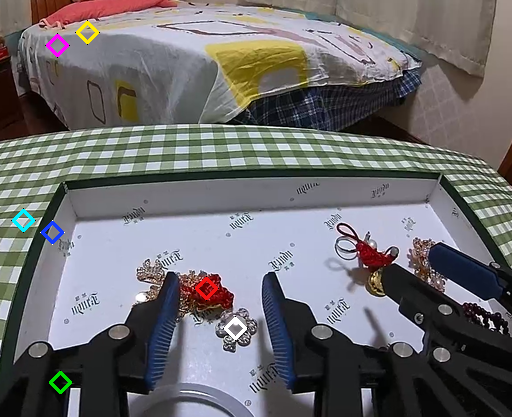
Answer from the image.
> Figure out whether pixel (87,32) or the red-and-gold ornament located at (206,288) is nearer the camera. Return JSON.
{"estimate": "red-and-gold ornament located at (206,288)"}
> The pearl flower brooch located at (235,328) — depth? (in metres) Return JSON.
{"estimate_m": 0.14}
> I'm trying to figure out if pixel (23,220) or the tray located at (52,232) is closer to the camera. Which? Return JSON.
{"estimate": "tray located at (52,232)"}
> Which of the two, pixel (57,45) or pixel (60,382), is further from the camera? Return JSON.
{"estimate": "pixel (57,45)"}
